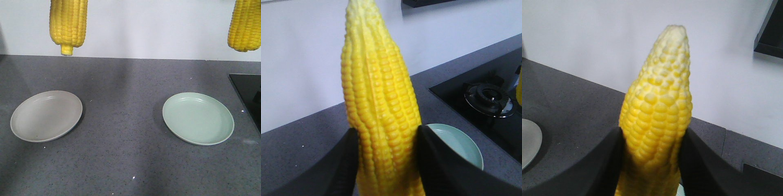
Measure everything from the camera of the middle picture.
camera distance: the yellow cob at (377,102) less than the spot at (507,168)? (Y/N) Y
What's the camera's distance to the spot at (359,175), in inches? 4.6in
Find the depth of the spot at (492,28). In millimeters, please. 945mm
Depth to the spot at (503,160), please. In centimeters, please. 53.8cm
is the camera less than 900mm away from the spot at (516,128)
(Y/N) Y
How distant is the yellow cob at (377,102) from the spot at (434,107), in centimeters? 59.4cm
